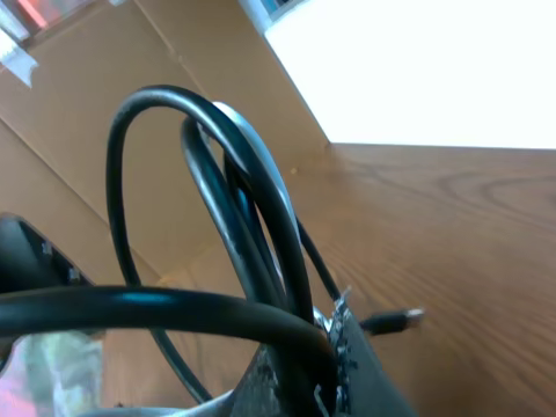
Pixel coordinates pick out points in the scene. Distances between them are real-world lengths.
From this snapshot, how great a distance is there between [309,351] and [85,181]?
0.947m

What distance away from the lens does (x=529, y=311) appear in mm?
364

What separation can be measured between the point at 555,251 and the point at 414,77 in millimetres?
397

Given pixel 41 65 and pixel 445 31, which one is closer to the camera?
pixel 445 31

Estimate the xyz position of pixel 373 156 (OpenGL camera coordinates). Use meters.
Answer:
(0.224, 0.120, -0.863)

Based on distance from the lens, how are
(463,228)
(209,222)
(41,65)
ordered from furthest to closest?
1. (209,222)
2. (41,65)
3. (463,228)

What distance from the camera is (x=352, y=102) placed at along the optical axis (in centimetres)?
88.3

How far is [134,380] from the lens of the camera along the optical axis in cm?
71.7

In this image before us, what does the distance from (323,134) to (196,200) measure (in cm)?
41.6

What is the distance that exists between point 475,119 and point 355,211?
0.872 ft

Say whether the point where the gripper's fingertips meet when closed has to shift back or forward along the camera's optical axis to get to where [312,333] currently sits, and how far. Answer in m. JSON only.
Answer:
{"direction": "back", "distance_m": 0.018}

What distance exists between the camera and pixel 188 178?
98.2 centimetres

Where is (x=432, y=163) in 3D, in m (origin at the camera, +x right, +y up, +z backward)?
(0.292, 0.084, -0.689)

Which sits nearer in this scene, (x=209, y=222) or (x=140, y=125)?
(x=140, y=125)

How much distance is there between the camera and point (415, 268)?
1.669 feet

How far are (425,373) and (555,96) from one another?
1.302 feet

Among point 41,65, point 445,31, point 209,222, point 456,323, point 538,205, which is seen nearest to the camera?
point 456,323

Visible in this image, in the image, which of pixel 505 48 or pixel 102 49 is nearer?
pixel 505 48

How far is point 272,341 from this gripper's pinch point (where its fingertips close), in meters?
0.029

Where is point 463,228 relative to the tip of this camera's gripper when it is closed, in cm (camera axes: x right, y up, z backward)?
(25.5, 0.6, -41.6)

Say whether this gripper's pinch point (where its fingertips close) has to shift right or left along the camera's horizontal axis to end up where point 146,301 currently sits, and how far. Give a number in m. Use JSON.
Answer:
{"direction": "left", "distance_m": 0.027}

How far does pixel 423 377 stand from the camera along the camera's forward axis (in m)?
0.380

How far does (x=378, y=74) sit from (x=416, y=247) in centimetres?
38.2

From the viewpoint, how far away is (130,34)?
880 mm

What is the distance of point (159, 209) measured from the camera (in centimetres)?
96.9

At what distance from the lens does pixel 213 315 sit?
6.3cm

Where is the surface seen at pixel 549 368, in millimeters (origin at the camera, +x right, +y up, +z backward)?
(239, -142, -313)
